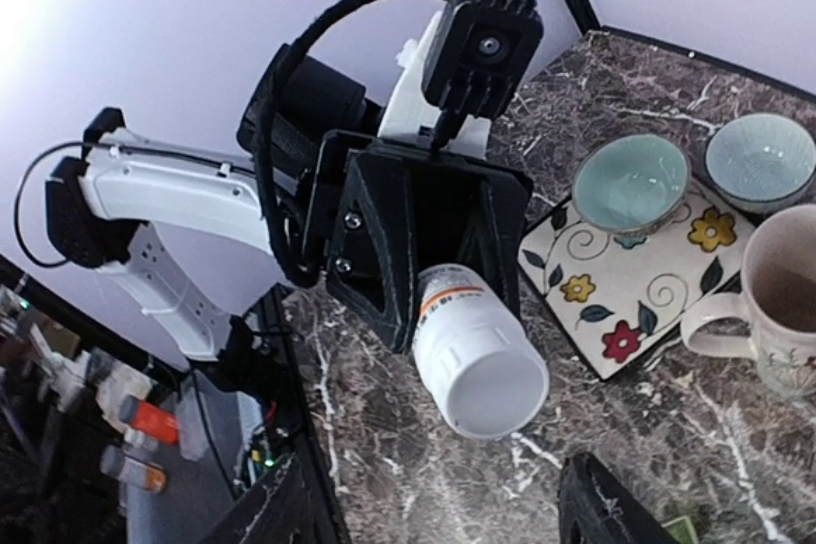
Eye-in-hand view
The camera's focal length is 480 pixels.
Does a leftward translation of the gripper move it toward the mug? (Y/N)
N.

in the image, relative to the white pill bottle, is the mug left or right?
right

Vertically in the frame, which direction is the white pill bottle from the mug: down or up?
down

